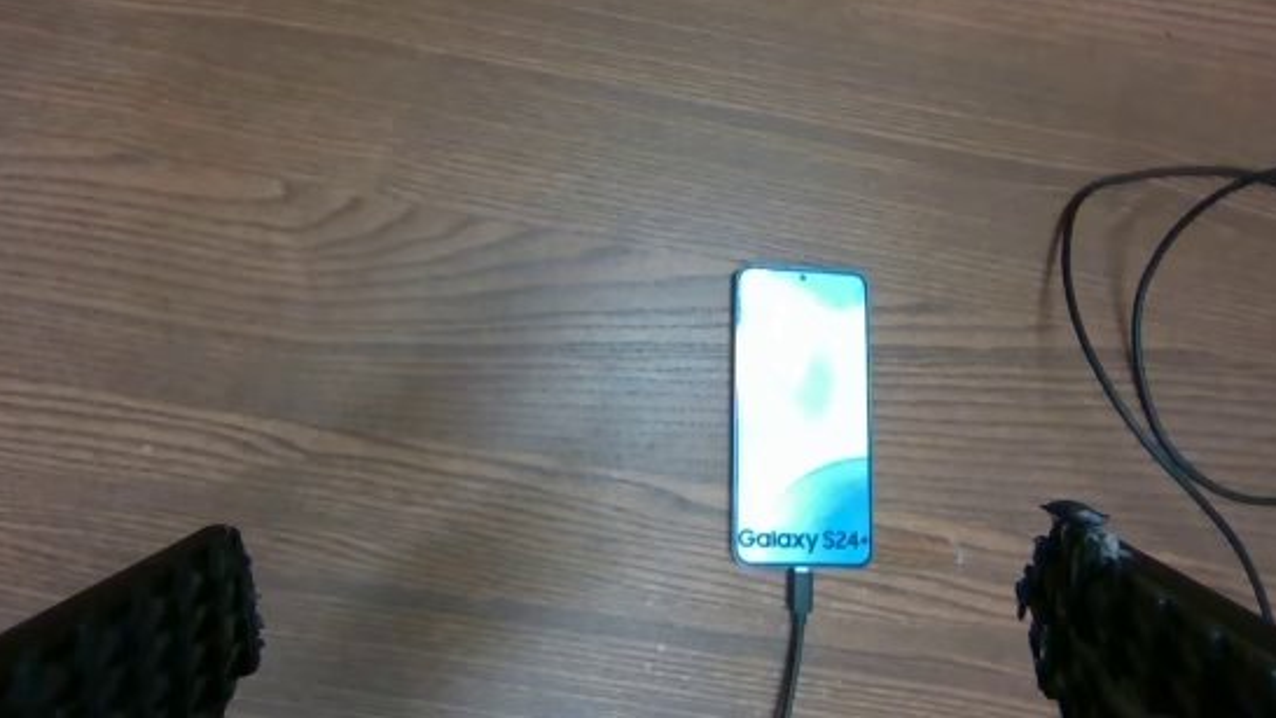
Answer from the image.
Sanity check: how long is the phone really?
A. 1005 mm
B. 539 mm
C. 289 mm
D. 155 mm
D
Grasp planning: width of the phone?
A. 271 mm
B. 518 mm
C. 74 mm
D. 142 mm
C
